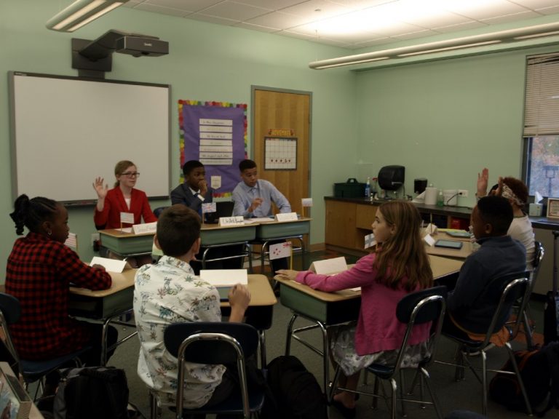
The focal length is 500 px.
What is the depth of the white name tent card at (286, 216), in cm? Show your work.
Endpoints: (275, 218), (298, 216)
True size ≈ 21.9 cm
Size in pixels = √((298 - 275)² + (218 - 216)²) = 23 px
Depth = focal length · true size / size in pixels = 500 · 21.9 / 23 = 476.1 cm
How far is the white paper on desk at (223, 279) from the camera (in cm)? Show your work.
Endpoints: (200, 278), (247, 277)
True size ≈ 23.4 cm
Size in pixels = √((247 - 200)² + (278 - 277)²) = 47 px
Depth = focal length · true size / size in pixels = 500 · 23.4 / 47 = 248.9 cm
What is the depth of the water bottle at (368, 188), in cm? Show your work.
Endpoints: (368, 177), (367, 199)
True size ≈ 30.2 cm
Size in pixels = √((368 - 367)² + (199 - 177)²) = 22 px
Depth = focal length · true size / size in pixels = 500 · 30.2 / 22 = 686.4 cm
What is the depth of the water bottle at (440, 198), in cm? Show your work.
Endpoints: (441, 189), (440, 206)
True size ≈ 20.1 cm
Size in pixels = √((441 - 440)² + (206 - 189)²) = 17 px
Depth = focal length · true size / size in pixels = 500 · 20.1 / 17 = 591.2 cm
